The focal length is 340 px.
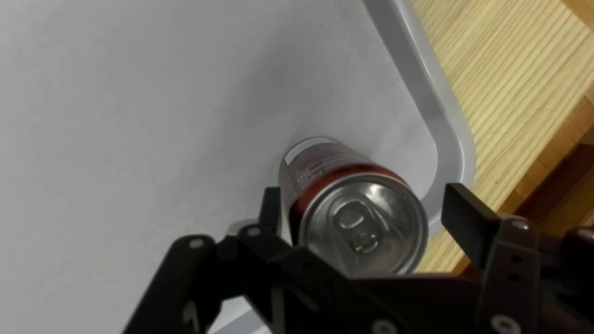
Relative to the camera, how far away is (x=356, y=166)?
14.3 centimetres

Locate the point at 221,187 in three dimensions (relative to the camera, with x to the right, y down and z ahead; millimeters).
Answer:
(-53, 17, 230)

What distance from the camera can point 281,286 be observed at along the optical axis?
0.299 ft

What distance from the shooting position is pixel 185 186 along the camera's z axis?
0.743 feet

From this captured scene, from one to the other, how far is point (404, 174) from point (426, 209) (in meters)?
0.03

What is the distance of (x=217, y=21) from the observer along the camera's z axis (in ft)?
0.69

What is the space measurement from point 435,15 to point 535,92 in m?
0.10

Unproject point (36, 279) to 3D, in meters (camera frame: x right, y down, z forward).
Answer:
(-0.176, 0.077, 0.226)

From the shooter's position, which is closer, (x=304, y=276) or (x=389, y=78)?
(x=304, y=276)

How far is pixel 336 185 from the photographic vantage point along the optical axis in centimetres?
13.9

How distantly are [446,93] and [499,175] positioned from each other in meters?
0.09

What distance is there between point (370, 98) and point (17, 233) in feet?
0.81

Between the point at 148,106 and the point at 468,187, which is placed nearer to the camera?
the point at 148,106

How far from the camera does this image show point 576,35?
0.24 metres

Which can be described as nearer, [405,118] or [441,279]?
[441,279]

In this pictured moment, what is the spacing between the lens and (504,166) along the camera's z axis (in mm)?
257

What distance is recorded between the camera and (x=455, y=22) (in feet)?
0.75
